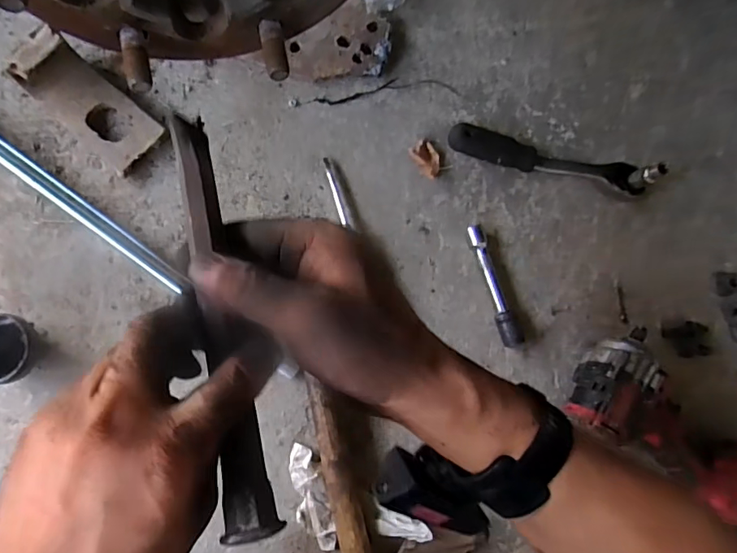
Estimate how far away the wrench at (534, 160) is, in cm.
57.6
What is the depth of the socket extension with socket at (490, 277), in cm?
57.5
